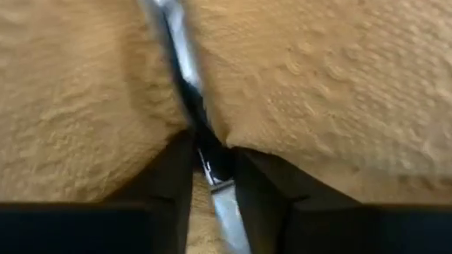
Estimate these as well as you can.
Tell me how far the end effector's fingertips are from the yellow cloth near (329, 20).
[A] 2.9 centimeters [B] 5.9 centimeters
B
